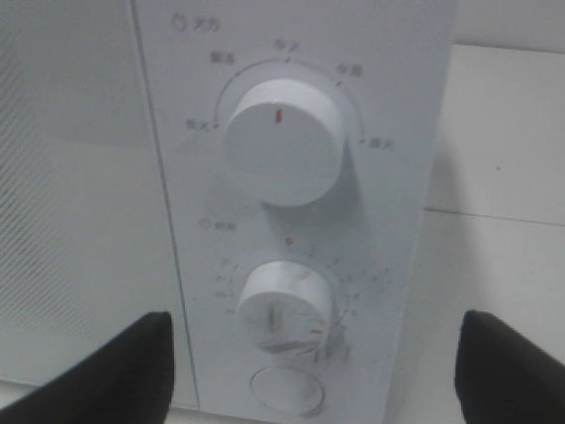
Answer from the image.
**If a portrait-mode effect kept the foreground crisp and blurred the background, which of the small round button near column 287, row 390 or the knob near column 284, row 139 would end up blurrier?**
the small round button

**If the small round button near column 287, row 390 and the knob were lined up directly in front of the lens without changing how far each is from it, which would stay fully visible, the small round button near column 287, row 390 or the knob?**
the knob

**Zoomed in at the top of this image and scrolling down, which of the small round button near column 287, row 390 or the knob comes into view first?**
the knob

